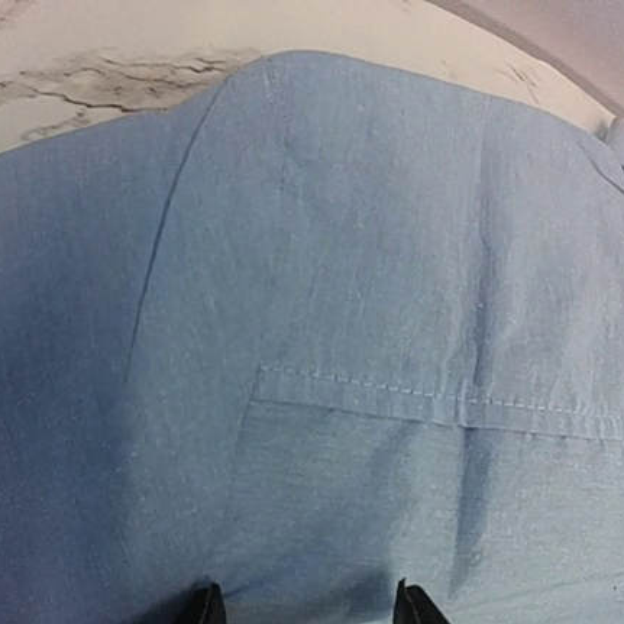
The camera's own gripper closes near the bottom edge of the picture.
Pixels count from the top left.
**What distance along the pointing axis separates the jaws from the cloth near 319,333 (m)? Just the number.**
0.039

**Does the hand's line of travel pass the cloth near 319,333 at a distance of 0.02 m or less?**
no

